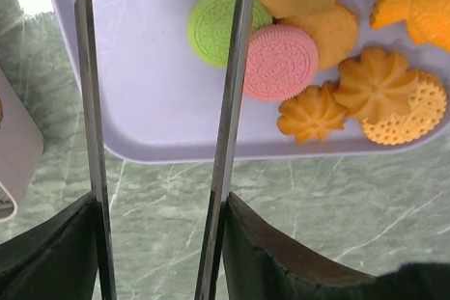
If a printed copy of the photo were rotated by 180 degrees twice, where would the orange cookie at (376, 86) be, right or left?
right
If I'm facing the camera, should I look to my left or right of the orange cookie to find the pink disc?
right
